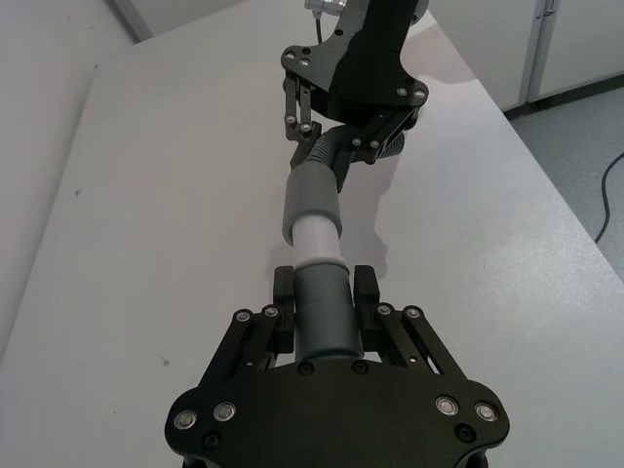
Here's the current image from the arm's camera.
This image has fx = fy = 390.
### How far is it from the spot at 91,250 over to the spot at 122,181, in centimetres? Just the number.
11

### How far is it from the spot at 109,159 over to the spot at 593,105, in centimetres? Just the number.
152

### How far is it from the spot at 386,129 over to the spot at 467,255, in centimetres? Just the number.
13

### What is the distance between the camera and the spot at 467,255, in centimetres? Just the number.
29

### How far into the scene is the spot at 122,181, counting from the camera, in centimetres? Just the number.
45

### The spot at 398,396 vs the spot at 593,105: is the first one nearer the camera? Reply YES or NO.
YES

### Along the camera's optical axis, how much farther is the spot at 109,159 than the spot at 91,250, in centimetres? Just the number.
11

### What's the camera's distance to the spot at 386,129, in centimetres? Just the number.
22

